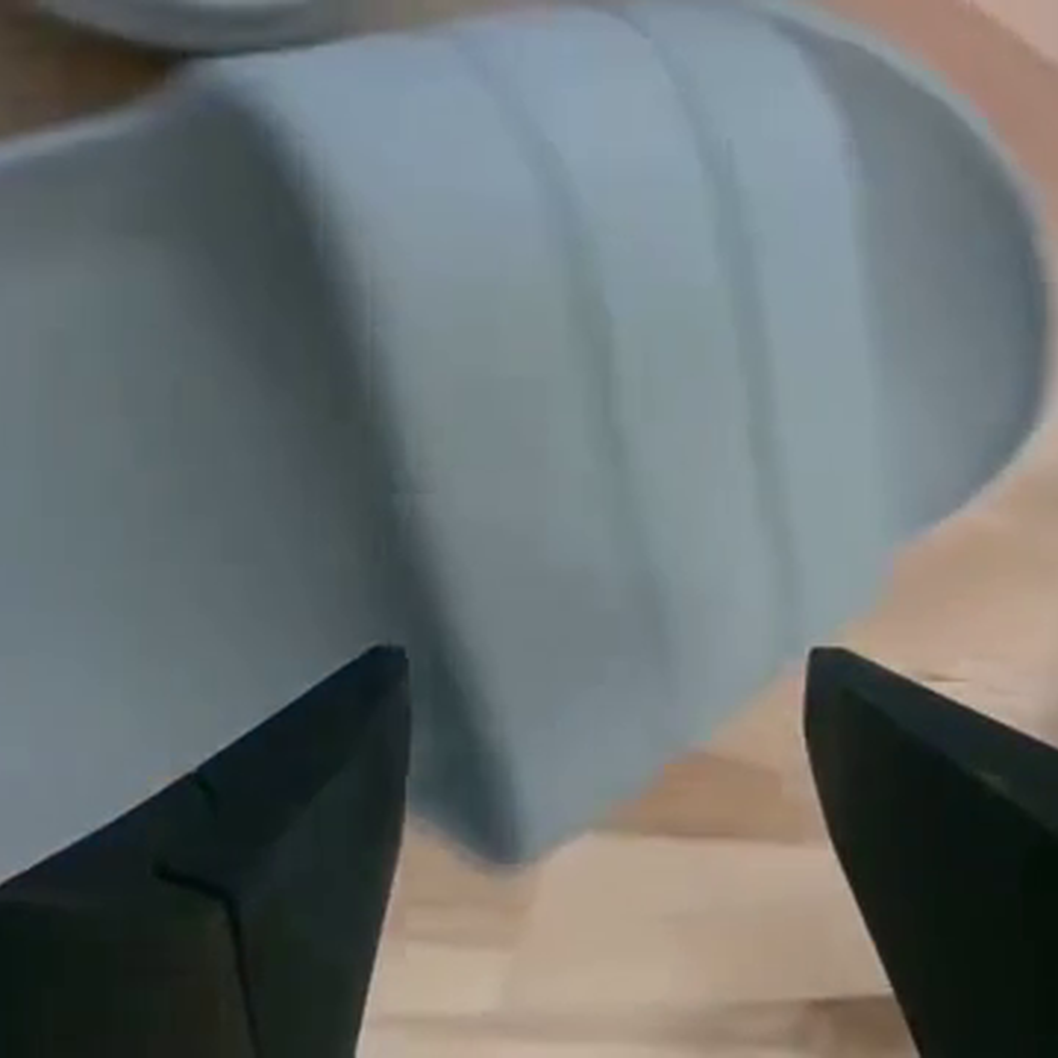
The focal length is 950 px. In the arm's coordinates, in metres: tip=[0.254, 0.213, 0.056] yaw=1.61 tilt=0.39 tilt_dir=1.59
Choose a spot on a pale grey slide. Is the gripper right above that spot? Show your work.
Pale grey slide: pixel (486, 383)
Where the gripper would land: (514, 565)
Gap right in the picture ≈ -0.003 m
Gap up in the picture ≈ 0.028 m
Picture right, in the arm's axes = (cos(yaw), sin(yaw)) = (cos(1.61), sin(1.61)) = (-0.039, 0.999)
Picture up, in the arm's axes = (-sin(yaw), cos(yaw)) = (-0.999, -0.039)
Move = gap right × picture right + gap up × picture up = -0.003 × (-0.039, 0.999) + 0.028 × (-0.999, -0.039) = (-0.028, -0.004) m
Goal = tip + move = (0.254, 0.213) + (-0.028, -0.004) = (0.226, 0.209) m
Length of the move = √((-0.028)² + (-0.004)²) = 0.028 m
Lined up (within 0.02 m)? 0.028 ≥ 0.02, so no
